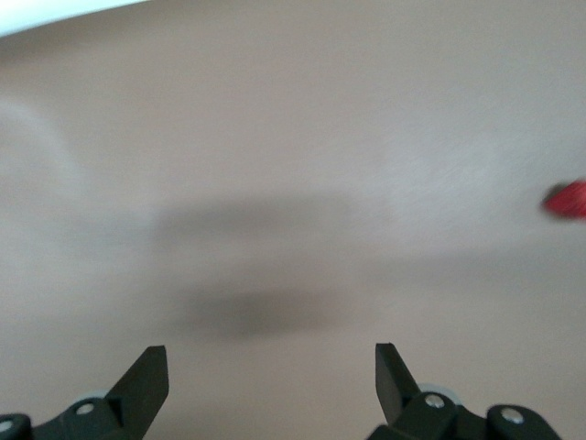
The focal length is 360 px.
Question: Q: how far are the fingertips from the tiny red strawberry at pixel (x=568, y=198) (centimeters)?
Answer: 24.7 centimeters.

